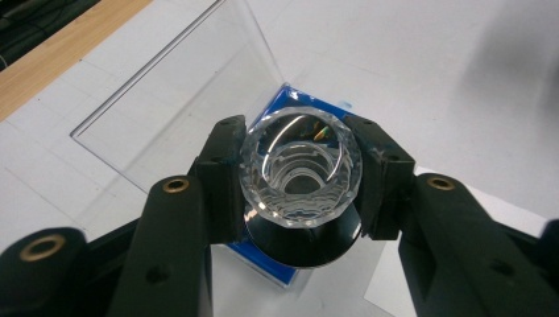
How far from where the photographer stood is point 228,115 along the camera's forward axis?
253mm

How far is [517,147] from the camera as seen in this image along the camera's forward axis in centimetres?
21.9

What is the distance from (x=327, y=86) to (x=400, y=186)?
7.67 inches

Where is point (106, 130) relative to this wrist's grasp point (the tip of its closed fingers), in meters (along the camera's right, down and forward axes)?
(-0.096, -0.010, 0.042)

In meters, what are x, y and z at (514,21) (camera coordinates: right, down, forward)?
(0.235, -0.137, 0.285)

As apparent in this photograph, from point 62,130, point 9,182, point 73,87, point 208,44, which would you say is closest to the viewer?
point 208,44

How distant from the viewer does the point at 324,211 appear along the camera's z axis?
88 mm

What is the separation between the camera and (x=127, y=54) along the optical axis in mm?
300

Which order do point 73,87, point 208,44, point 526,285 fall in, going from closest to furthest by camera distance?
point 526,285, point 208,44, point 73,87

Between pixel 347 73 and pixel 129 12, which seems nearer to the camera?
pixel 347 73

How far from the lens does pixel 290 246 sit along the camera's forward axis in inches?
3.98

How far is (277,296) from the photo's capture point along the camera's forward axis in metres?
0.180

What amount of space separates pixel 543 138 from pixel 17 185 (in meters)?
0.422

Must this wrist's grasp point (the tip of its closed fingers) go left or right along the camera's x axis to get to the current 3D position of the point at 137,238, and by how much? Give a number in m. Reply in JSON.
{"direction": "left", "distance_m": 0.035}

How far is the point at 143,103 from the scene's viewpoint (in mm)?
164

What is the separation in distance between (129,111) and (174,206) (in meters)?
0.112

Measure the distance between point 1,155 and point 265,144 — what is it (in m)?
0.281

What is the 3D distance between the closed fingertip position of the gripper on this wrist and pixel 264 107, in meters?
0.132

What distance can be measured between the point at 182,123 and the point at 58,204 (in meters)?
0.114

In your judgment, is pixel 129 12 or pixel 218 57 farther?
pixel 129 12

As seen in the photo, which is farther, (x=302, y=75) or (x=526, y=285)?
(x=302, y=75)

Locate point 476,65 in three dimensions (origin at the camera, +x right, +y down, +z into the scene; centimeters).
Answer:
(18.1, -8.6, 26.1)

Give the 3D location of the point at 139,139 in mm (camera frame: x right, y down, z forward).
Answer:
(-122, -17, 246)

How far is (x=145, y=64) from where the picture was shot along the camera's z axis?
0.290 meters

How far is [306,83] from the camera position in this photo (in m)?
0.264

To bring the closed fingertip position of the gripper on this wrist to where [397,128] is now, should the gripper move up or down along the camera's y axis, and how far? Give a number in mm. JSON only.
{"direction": "up", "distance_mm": 20}

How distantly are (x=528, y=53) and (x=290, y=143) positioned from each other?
0.294 meters
